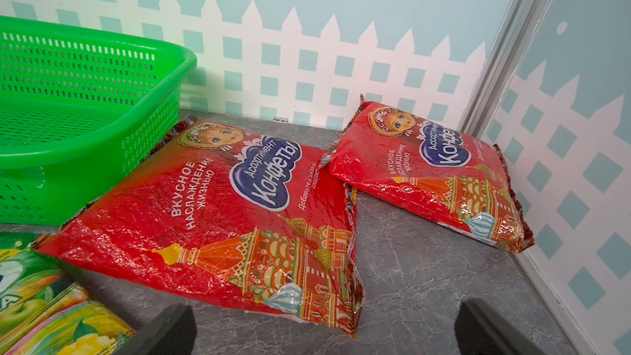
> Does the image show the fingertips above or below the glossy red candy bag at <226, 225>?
In the image, the fingertips are below the glossy red candy bag at <226, 225>.
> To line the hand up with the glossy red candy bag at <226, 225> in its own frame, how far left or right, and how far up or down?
It's 81 millimetres to the left and 54 millimetres down in the gripper's frame.
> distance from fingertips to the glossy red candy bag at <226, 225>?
That's about 155 millimetres.
